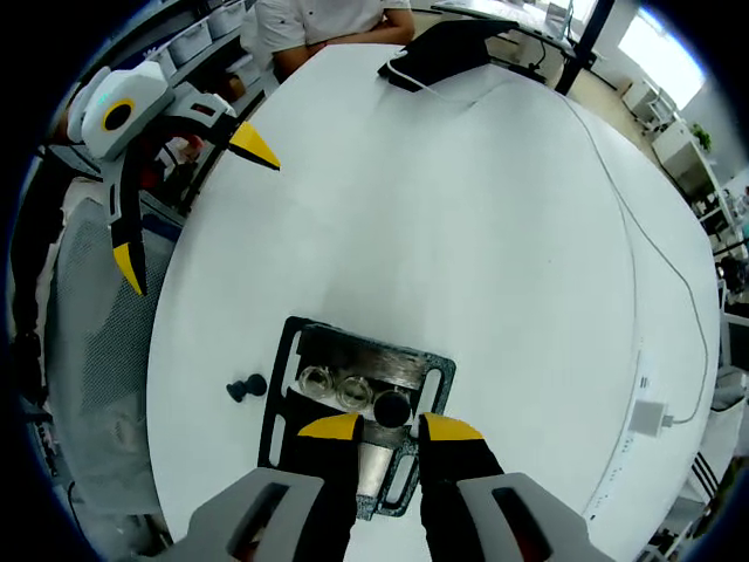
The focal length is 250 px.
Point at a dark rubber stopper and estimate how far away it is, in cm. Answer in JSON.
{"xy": [392, 408], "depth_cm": 11.8}
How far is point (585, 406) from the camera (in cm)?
17.1
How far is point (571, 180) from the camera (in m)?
0.215
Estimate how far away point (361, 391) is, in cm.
13.3
